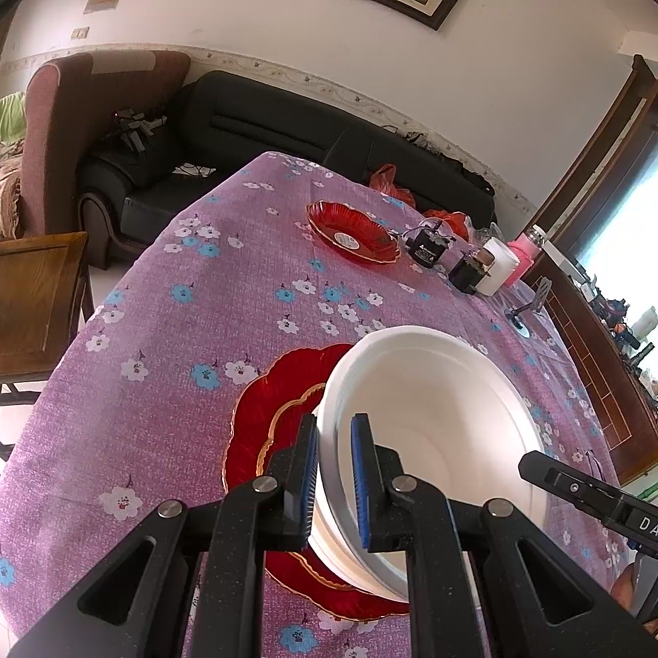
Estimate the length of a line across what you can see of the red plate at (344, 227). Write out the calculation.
Real size ≈ 16.3 cm
Edge pixels: (307, 205), (397, 258)
Size in pixels = √((397 - 307)² + (258 - 205)²) = 104 px
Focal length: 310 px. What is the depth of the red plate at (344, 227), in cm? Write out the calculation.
Distance = focal length × real size / size in pixels = 310 × 16.3 / 104 = 48.6 cm
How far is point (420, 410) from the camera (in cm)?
19.2
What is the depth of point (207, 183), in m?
1.133
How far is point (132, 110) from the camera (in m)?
0.808
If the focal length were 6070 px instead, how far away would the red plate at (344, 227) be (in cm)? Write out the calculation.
Distance = focal length × real size / size in pixels = 6070 × 16.3 / 104 = 951.4 cm
